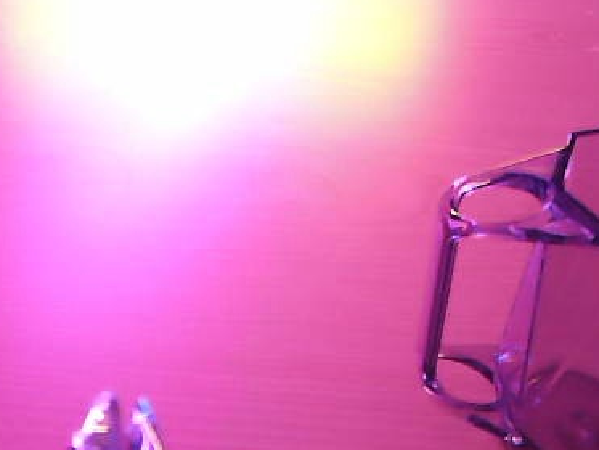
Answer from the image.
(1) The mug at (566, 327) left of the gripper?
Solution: no
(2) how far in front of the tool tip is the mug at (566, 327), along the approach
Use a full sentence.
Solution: The along-axis distance from the fingertips to the mug at (566, 327) works out to 3.3 inches.
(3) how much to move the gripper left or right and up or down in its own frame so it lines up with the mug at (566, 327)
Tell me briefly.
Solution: Shift 4.3 inches to the right and 2.4 inches down.
